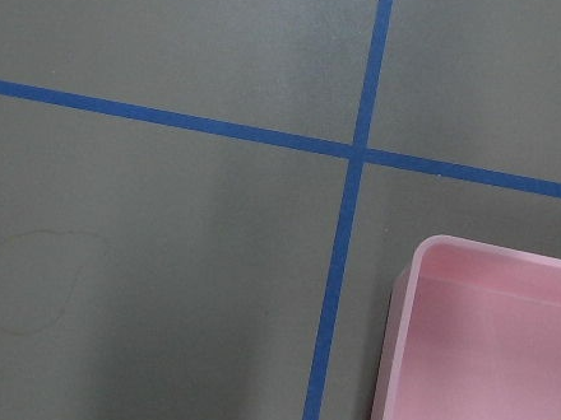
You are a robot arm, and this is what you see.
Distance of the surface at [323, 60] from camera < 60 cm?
yes
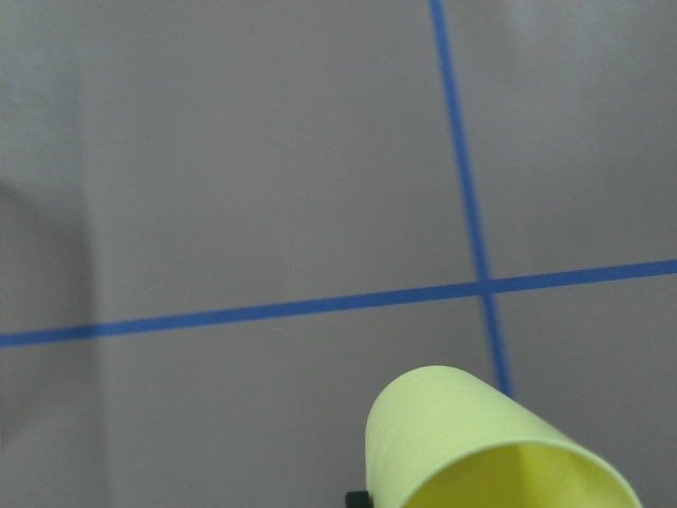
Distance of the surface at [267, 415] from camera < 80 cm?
yes
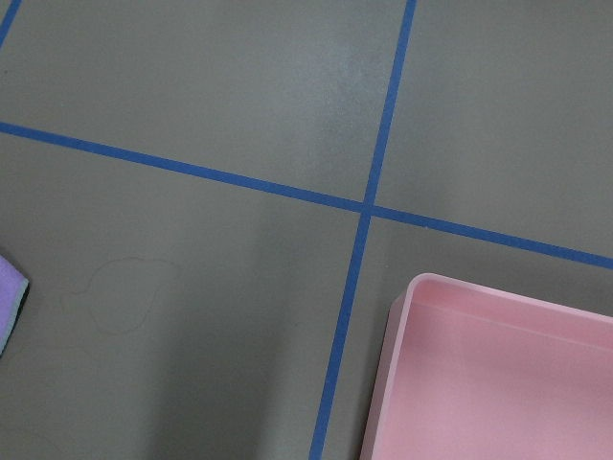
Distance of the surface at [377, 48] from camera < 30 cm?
no
